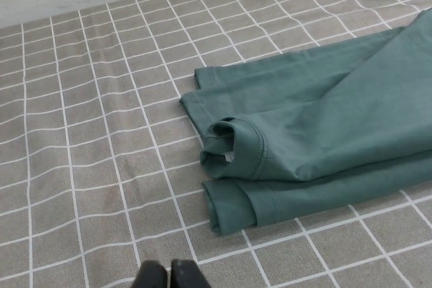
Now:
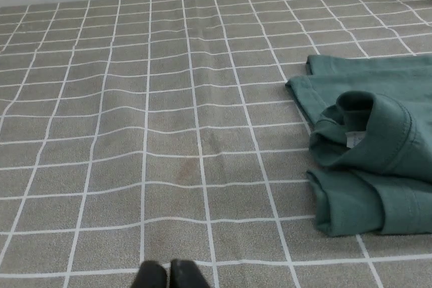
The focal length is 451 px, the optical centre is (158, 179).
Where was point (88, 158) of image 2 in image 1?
[27, 202]
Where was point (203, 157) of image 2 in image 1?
[122, 183]
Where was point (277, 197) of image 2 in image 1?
[183, 208]
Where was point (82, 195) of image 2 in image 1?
[28, 238]
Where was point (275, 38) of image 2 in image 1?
[167, 51]
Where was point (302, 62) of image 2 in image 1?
[191, 74]
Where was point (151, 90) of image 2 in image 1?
[69, 124]
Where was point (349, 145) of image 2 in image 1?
[227, 159]
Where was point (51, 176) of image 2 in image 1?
out of view
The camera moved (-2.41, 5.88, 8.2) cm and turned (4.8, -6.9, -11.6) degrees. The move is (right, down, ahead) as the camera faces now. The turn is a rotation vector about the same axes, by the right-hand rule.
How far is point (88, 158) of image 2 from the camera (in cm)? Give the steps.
In image 1: (27, 202)
Lens distortion: small
Corrected for the turn = (27, 202) rotated by (-4.8, 6.9, 11.6) degrees = (78, 218)
Shift in y = 218 - 158 = 60 px
Pixels from centre = 218 - 179 = 39 px
Depth = (focal length · move down - pixels from centre · move ahead) / shift = (451 · 5.88 - 39 · 8.2) / 60 = (2651.88 - 319.8) / 60 = 2332.08 / 60 = 38.9 cm
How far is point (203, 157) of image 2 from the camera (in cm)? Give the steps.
In image 1: (122, 183)
Lens distortion: small
Corrected for the turn = (122, 183) rotated by (-4.8, 6.9, 11.6) degrees = (172, 219)
Shift in y = 219 - 157 = 62 px
Pixels from centre = 219 - 179 = 40 px
Depth = (focal length · move down - pixels from centre · move ahead) / shift = (451 · 5.88 - 40 · 8.2) / 62 = (2651.88 - 328) / 62 = 2323.88 / 62 = 37.5 cm
